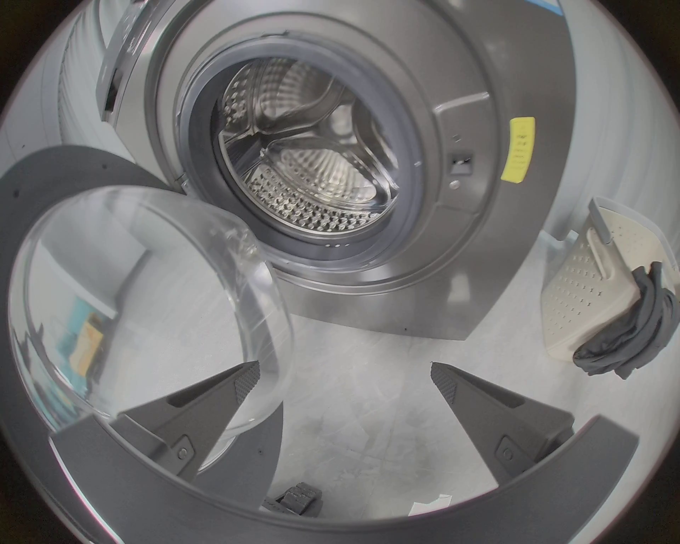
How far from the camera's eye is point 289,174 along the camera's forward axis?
504 mm

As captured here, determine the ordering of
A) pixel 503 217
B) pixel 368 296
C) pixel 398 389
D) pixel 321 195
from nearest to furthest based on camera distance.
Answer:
1. pixel 503 217
2. pixel 368 296
3. pixel 398 389
4. pixel 321 195

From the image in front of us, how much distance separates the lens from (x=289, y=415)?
44.7 centimetres

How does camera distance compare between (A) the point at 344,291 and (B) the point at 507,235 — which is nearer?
(B) the point at 507,235

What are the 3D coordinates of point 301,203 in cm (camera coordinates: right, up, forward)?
(-11.5, 20.1, 51.6)

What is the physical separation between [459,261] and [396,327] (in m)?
0.282

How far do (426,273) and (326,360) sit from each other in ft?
1.375

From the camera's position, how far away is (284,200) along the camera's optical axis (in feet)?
1.657

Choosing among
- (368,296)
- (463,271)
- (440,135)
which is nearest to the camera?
(440,135)

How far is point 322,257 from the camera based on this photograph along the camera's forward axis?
12.60 inches

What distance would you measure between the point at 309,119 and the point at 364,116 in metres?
0.137

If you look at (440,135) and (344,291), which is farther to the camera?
(344,291)

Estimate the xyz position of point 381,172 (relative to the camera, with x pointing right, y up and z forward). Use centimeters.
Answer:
(10.5, 25.4, 43.0)

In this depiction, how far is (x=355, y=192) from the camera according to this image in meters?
0.493

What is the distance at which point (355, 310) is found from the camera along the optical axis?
1.383 ft

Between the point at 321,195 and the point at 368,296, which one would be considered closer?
the point at 368,296

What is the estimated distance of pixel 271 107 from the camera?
36.2 centimetres

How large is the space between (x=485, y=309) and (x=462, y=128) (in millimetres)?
291

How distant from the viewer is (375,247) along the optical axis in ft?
0.767

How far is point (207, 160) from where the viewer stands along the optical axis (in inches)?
8.15

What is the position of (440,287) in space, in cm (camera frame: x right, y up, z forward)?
(14.9, -2.3, 25.4)

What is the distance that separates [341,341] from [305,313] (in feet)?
0.471

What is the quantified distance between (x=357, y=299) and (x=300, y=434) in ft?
1.400
